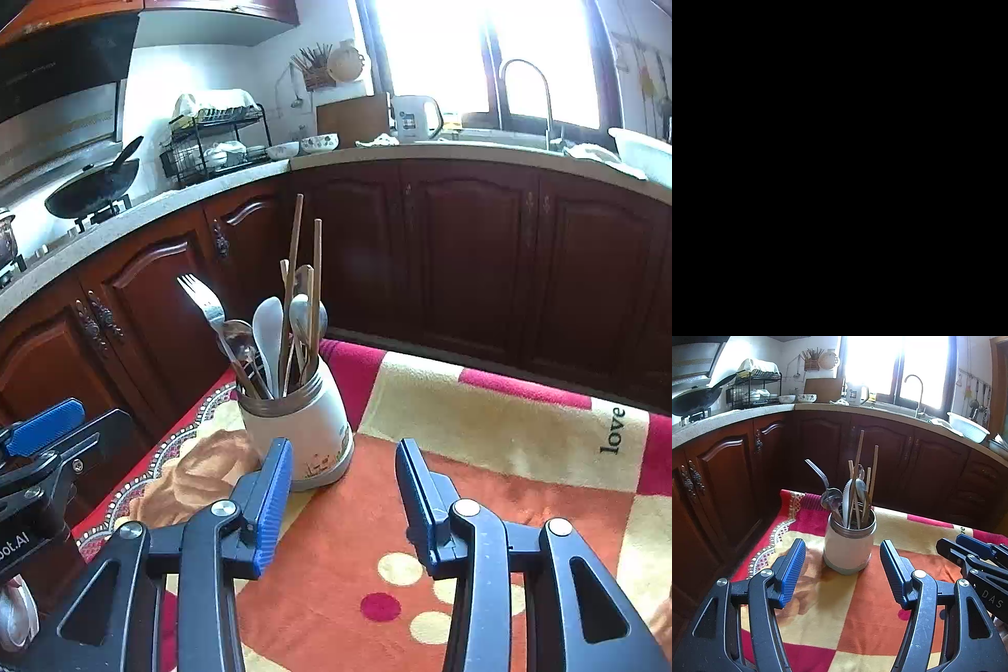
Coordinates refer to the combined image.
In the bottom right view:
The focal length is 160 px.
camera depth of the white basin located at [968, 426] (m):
0.723
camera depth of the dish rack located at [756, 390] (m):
0.873
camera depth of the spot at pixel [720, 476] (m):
0.550
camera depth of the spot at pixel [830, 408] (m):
0.877
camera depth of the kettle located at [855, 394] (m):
1.103
